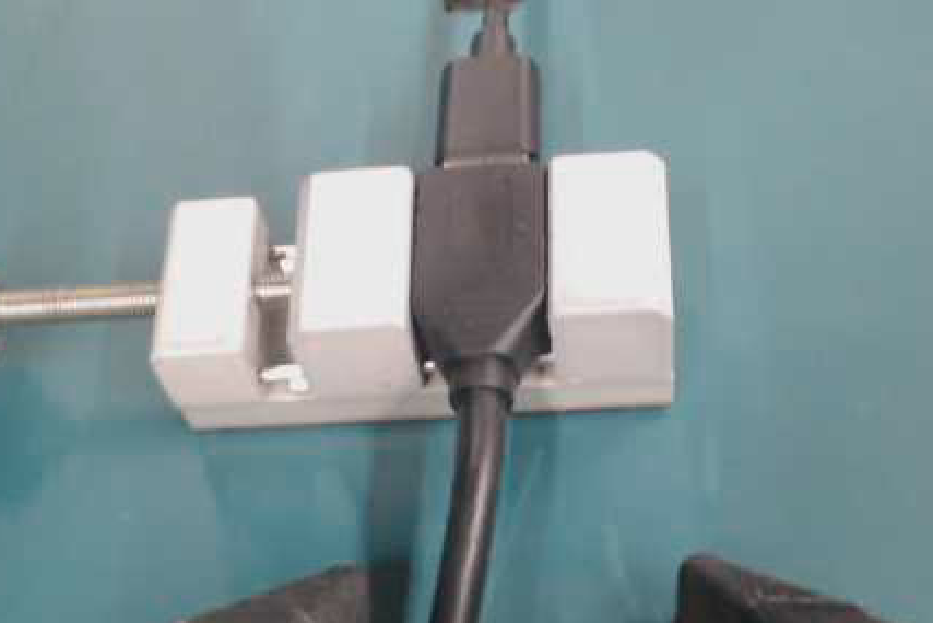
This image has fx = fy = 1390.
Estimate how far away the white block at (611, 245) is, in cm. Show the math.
True size ≈ 2.5 cm
Edge pixels: (611, 154), (611, 385)
Apparent size = 385 − 154 = 231 px
Depth = focal length × true size / apparent size = 1390 × 2.5 / 231 = 15.0 cm
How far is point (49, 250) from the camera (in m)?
0.185
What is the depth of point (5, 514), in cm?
16.7
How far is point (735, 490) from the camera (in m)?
0.159
